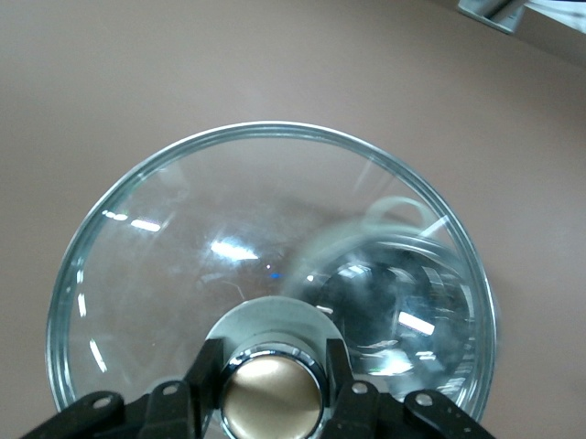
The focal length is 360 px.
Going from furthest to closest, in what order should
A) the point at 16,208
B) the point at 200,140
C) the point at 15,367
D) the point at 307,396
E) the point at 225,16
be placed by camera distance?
the point at 15,367
the point at 16,208
the point at 225,16
the point at 200,140
the point at 307,396

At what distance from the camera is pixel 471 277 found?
0.674 feet

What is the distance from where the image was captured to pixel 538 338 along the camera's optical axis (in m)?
0.531

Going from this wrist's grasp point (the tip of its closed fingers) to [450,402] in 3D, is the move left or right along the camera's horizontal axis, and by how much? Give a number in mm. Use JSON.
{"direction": "right", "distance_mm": 57}

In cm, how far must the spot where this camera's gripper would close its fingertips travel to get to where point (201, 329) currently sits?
8.9

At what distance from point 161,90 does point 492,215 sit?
490 millimetres

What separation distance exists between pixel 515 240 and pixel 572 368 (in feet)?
0.738

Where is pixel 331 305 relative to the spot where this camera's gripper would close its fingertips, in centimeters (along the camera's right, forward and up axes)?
(3.3, 6.2, 1.0)

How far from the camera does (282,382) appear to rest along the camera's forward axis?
13.3 centimetres

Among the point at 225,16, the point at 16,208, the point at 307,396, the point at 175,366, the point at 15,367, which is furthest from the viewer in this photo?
the point at 15,367

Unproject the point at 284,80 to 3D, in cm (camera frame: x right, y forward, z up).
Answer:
(-1.5, 47.2, 19.0)

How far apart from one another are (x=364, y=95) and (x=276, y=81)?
121mm

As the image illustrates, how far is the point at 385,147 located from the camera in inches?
19.19

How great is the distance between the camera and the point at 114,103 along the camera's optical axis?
0.474 m

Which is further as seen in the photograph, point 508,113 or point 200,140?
point 508,113

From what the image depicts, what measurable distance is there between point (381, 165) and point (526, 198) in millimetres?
406

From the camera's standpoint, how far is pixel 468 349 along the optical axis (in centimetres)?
20.6

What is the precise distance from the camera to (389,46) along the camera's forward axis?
18.39 inches

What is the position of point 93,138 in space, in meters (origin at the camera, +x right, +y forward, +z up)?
(-0.275, 0.480, 0.116)

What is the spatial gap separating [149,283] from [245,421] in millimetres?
131

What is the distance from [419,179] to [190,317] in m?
0.169

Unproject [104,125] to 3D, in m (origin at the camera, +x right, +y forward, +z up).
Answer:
(-0.259, 0.478, 0.133)

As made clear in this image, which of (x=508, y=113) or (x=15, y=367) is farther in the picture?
(x=15, y=367)

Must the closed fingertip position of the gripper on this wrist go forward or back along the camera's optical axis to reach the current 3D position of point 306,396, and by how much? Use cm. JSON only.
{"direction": "back", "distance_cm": 3.1}

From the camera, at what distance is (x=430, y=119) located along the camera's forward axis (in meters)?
0.482

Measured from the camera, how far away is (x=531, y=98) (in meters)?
0.479
